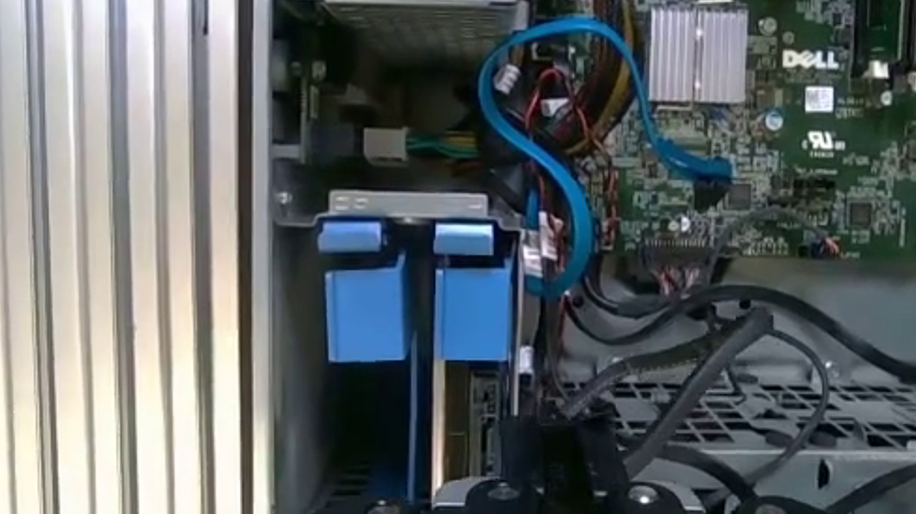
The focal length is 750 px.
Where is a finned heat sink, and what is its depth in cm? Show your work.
Location: (699, 53)
Edge pixels: (648, 53), (746, 53)
Span in pixels = 746 - 648 = 98 px
Actual span: about 4.3 cm
Depth = focal length * actual span / span in pixels = 750 * 4.3 / 98 = 32.9 cm
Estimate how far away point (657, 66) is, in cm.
33.1
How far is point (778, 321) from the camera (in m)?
0.36
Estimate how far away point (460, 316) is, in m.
0.21
